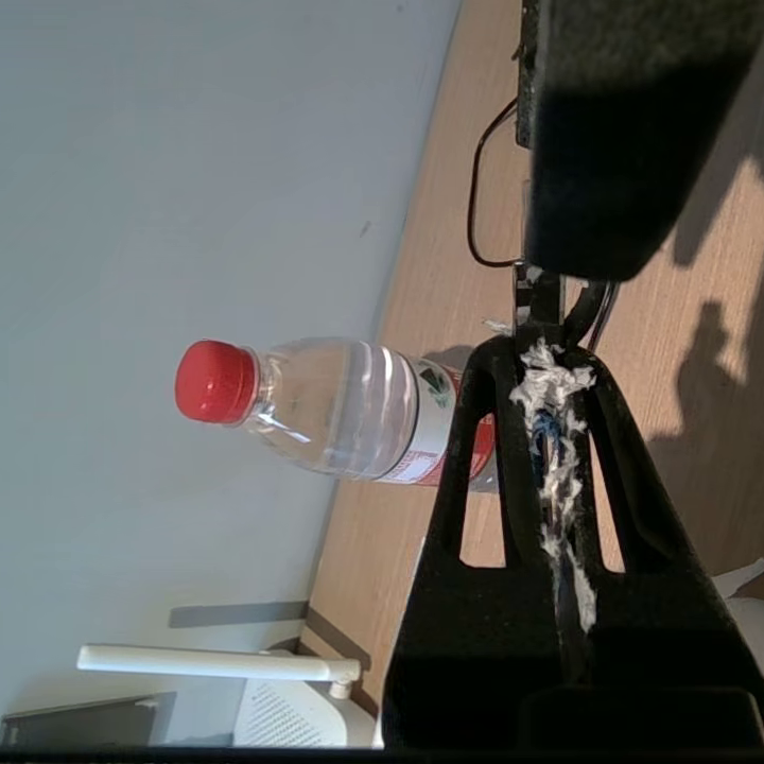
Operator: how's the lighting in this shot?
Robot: Strong directional light casts hard shadows on the table, and the black gripper parts come out very dark.
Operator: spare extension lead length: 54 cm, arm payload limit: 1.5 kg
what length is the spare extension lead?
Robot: 54 cm
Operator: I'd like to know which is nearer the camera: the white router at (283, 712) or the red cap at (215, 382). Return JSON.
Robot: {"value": "red cap"}
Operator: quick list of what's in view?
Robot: bottle, white device with antenna, black gripper, cable, table, wall
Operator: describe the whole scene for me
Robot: A clear plastic bottle stands on a wood-look table against a plain pale wall, with the view turned sideways. A black gripper with ragged white material along its middle covers part of the bottle. A white device with an antenna sits near the wall, and a thin dark cable lies on the table.
